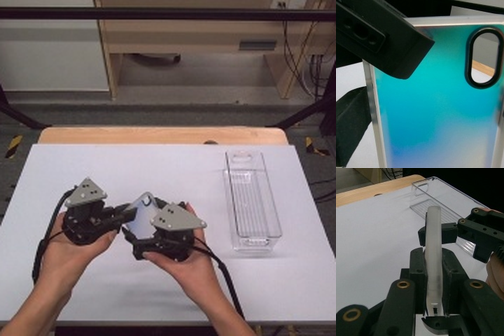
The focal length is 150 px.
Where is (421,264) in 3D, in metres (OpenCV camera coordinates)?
(0.001, 0.007, 0.086)

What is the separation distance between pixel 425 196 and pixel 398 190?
0.146 m

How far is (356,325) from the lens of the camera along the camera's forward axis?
4.9 cm

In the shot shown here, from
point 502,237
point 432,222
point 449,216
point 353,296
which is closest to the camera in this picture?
point 432,222

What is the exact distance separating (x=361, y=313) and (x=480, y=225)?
14.0 cm

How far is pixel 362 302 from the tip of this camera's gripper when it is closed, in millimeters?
189

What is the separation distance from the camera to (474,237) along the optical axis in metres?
0.158

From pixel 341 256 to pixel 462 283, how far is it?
29.0 centimetres

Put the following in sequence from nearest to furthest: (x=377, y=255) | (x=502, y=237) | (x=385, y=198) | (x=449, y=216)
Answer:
(x=502, y=237) → (x=377, y=255) → (x=449, y=216) → (x=385, y=198)

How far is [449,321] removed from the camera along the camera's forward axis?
0.098 meters

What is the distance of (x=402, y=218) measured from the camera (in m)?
0.412

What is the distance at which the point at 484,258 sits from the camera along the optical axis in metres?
0.176

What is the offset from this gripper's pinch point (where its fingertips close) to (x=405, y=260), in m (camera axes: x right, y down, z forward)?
(-0.038, 0.011, 0.211)

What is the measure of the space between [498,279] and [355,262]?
25.3 centimetres

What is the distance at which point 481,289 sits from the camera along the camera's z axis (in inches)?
2.65

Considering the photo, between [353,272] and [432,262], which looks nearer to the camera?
[432,262]

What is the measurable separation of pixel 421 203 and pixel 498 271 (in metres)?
0.336

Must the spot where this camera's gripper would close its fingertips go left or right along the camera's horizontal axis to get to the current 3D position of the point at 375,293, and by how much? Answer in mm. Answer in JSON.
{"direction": "left", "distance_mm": 85}

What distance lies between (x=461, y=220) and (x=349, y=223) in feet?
0.981

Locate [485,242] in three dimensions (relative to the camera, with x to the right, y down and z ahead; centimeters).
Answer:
(6.6, -1.0, 15.4)

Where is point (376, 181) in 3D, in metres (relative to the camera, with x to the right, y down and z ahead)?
(-0.491, -0.790, 1.673)

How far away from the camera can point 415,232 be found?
0.386 meters

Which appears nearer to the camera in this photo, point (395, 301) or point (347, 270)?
point (395, 301)

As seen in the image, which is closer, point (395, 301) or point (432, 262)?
point (395, 301)

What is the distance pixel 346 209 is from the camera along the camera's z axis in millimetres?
396

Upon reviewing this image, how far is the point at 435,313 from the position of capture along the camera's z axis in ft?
0.297

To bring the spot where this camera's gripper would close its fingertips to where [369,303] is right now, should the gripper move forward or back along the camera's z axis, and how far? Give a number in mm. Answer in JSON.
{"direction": "forward", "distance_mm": 139}
